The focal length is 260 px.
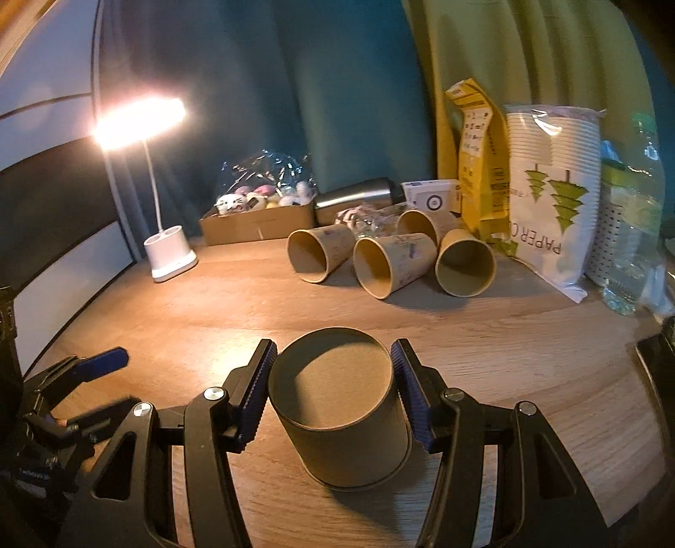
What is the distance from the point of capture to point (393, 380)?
9.8cm

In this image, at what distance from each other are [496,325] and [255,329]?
10.45 inches

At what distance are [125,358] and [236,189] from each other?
1.486ft

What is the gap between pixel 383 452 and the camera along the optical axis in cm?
10.6

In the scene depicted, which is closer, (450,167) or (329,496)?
(329,496)

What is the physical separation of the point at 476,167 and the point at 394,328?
0.943 ft

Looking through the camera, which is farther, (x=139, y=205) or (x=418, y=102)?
(x=139, y=205)

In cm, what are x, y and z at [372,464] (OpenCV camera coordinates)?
(2.0, 9.6, 10.6)

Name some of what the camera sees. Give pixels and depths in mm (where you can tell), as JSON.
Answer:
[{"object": "plastic bottle", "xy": [633, 236]}, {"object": "wooden table", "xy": [211, 304], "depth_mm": 343}, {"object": "lit white desk lamp", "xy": [169, 253], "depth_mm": 452}, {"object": "brown paper cup", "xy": [338, 405], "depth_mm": 93}, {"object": "steel flask", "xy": [359, 198]}, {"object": "cardboard box", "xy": [257, 224], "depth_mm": 509}]

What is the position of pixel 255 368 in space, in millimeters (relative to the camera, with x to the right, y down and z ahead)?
(-32, 37, 96)

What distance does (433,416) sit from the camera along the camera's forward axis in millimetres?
69

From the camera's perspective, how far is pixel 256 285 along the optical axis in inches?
14.63

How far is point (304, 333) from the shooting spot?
0.271 meters

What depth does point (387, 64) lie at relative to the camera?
0.372m

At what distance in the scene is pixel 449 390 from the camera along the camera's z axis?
0.076 meters

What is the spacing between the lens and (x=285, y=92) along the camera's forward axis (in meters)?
0.468

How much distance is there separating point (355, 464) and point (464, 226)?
465 millimetres
